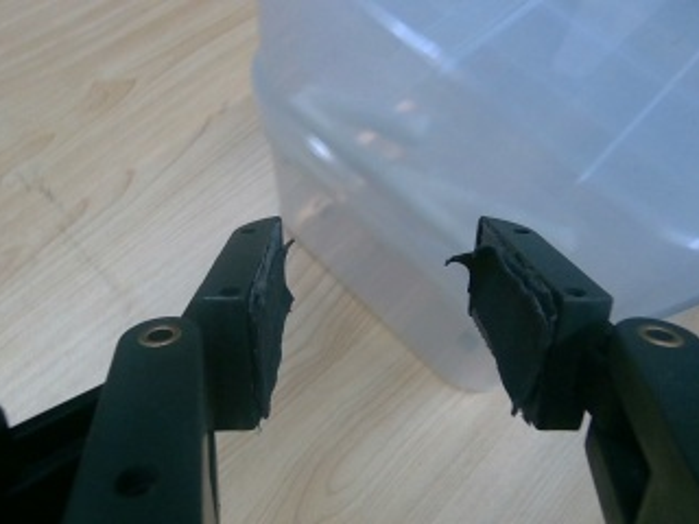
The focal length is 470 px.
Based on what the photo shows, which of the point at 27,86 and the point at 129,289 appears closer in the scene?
the point at 129,289

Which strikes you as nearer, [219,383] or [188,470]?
[188,470]

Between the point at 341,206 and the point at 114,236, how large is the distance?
0.535ft

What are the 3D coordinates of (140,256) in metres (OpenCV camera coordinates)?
(-0.124, -0.003, 0.279)

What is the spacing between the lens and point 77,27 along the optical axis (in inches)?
13.63

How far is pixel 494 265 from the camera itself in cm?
9.9

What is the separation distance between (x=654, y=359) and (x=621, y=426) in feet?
0.039

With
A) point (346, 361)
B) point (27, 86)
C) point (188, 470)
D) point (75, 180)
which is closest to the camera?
point (188, 470)

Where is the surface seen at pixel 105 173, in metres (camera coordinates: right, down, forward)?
(-0.156, -0.057, 0.299)

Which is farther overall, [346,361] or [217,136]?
[217,136]

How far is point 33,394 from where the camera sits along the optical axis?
0.242m

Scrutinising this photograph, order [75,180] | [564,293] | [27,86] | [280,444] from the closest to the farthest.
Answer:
[564,293]
[280,444]
[75,180]
[27,86]

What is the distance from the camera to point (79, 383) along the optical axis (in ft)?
0.811

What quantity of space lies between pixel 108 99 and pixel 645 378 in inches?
13.98

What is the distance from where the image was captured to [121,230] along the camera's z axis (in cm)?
28.4

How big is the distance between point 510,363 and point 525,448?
0.190m

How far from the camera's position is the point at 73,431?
0.067 metres

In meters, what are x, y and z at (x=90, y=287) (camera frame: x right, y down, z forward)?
(-0.149, 0.014, 0.269)

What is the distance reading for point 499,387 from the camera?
26.4cm

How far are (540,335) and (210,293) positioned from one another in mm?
56

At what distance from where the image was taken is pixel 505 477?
246 mm

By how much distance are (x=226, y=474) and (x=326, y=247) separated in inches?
5.05

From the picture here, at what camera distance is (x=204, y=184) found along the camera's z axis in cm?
30.2
